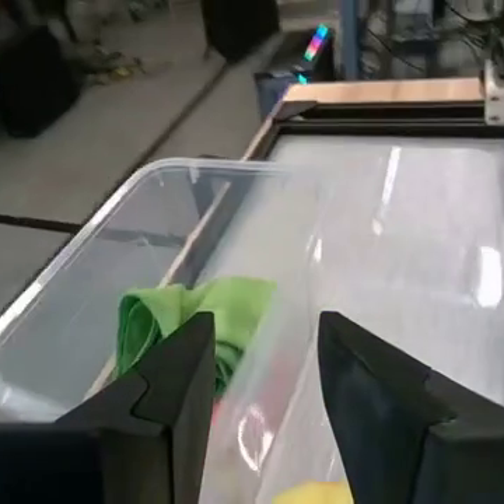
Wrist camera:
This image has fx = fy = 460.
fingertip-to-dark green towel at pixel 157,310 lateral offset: 6.9 cm left
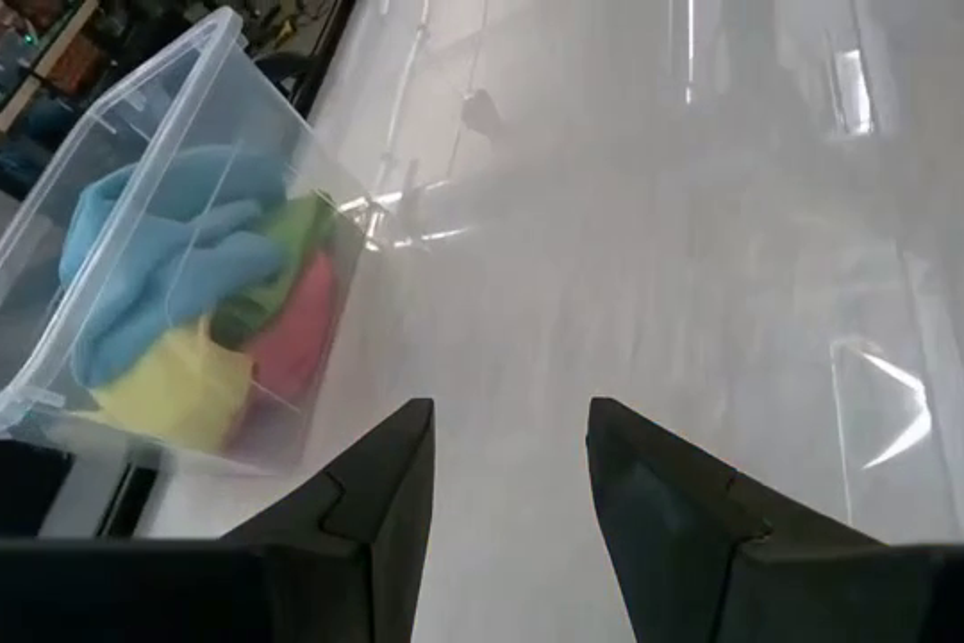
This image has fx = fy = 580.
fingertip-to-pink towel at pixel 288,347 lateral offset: 11.7 cm left
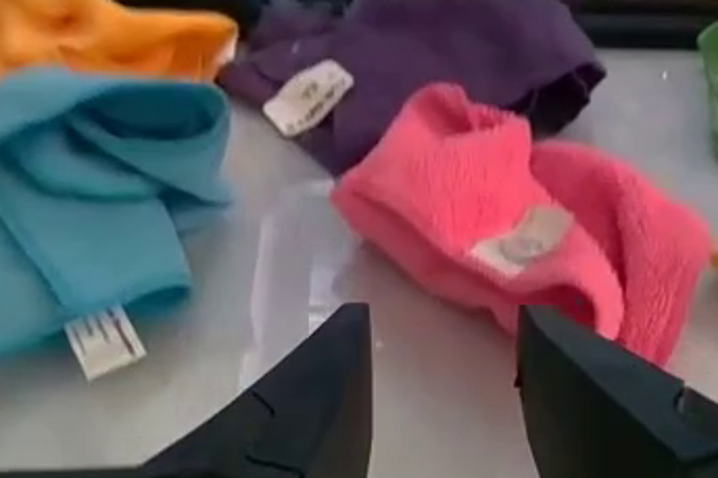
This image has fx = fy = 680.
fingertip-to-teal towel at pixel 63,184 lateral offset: 13.2 cm left
